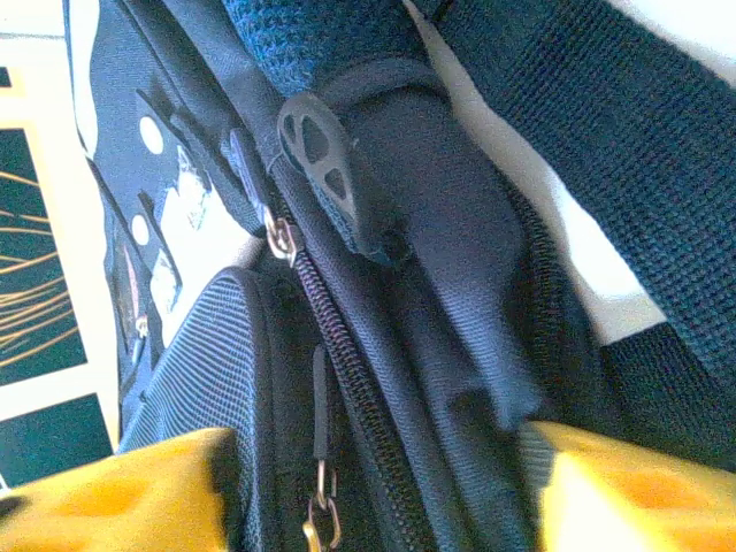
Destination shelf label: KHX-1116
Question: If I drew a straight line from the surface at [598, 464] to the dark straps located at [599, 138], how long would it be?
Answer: ~2.2 inches

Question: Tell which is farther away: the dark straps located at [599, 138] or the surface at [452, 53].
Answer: the surface at [452, 53]

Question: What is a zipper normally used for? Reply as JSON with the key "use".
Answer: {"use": "opening and closing a bag or garment"}

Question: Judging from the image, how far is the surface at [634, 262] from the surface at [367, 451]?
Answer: ~2.4 inches

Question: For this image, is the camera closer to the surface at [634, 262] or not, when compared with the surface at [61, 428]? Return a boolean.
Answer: true

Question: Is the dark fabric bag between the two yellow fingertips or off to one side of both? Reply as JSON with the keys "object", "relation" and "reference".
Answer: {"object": "dark fabric bag", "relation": "between", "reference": "two yellow fingertips"}

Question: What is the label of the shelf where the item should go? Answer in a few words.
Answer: KHX-1116

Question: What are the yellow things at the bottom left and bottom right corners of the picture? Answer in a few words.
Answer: The gripper's fingers

